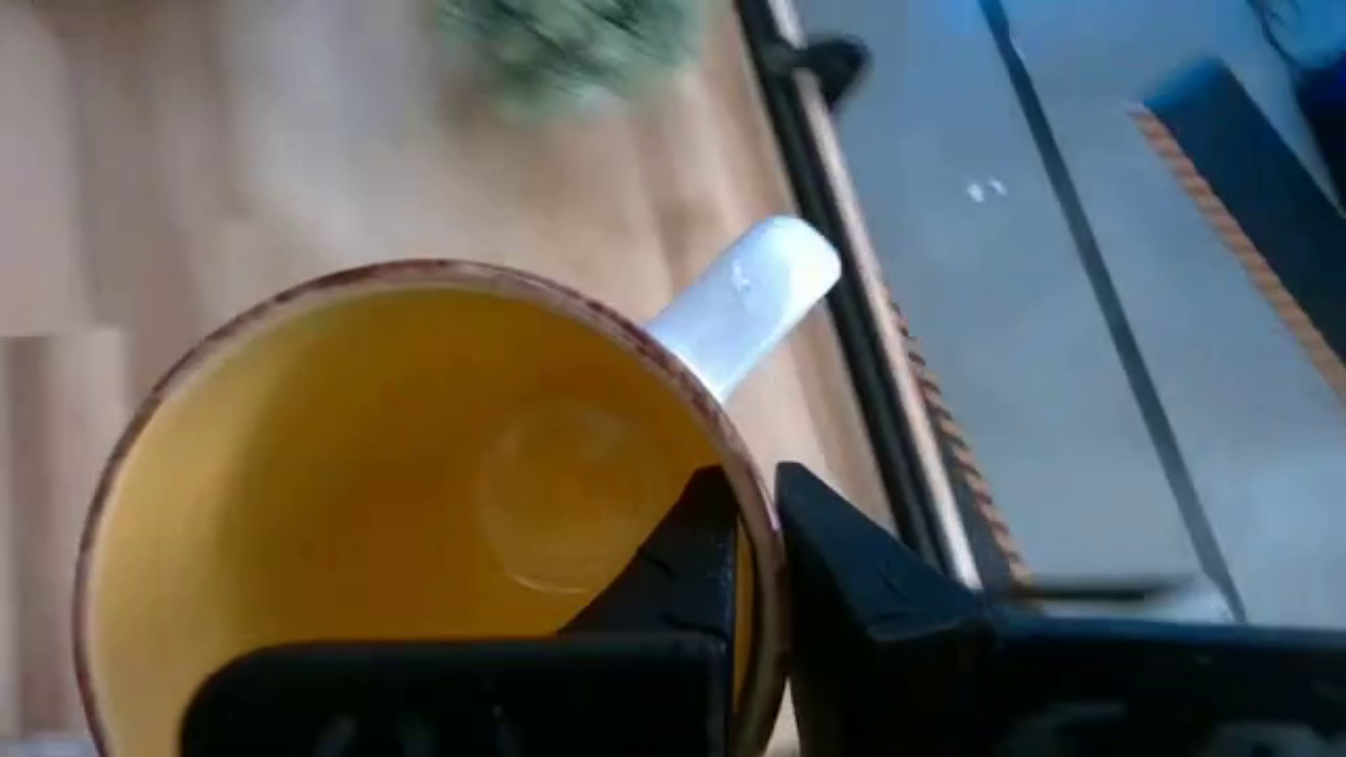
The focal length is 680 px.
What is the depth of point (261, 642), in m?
0.112
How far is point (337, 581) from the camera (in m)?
0.124
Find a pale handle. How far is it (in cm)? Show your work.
Pixel: (772, 274)
Opposite edges: (714, 263), (786, 333)
Size in the image = √((786 − 714)² + (333 − 263)²) = 100 px
Actual size ≈ 1.8 cm
Depth = focal length × actual size / size in the image = 680 × 1.8 / 100 = 12.2 cm
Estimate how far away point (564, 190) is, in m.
0.393
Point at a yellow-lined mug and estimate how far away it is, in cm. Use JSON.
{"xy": [404, 461], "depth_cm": 13.3}
